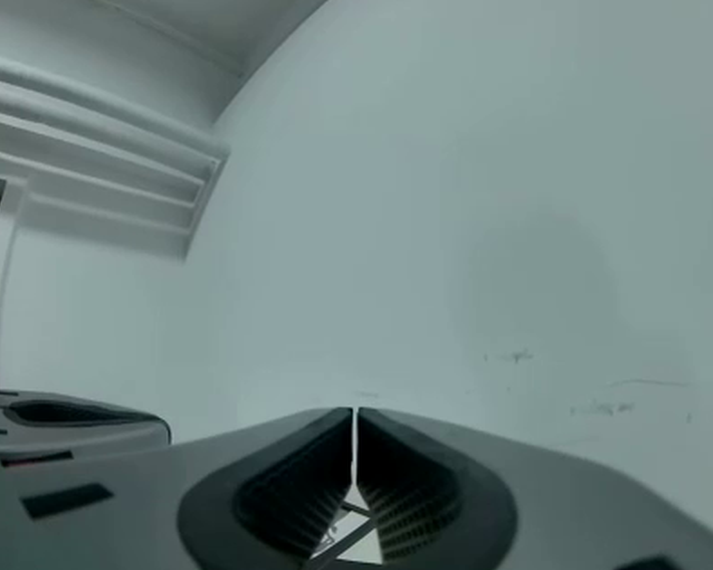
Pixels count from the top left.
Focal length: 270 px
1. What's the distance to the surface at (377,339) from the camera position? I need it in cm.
approximately 48.6 centimeters
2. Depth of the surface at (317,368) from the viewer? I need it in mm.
approximately 570 millimeters
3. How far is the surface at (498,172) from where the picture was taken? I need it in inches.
approximately 15.1 inches
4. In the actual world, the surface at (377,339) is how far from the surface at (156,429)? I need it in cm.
approximately 39.2 centimeters
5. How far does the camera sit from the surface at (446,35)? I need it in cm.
approximately 46.2 centimeters
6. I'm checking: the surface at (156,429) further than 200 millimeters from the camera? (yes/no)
no
